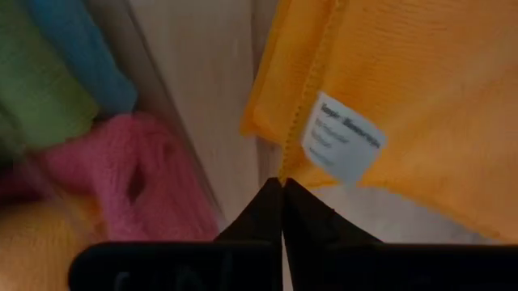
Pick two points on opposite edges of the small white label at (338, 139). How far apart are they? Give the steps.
True size ~ 3.4 cm
Endpoints: (321, 167), (355, 112)
Size in the image = sqrt((355 - 321)**2 + (167 - 112)**2) = 65 px
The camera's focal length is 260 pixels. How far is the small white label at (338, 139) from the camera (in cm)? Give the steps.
Distance = focal length * true size / size in the image = 260 * 3.4 / 65 = 13.6 cm
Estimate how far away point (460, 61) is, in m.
0.110
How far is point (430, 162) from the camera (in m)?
0.135
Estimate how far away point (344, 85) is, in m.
0.124
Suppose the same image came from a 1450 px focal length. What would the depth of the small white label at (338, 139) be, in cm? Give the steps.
Distance = focal length * true size / size in the image = 1450 * 3.4 / 65 = 75.8 cm
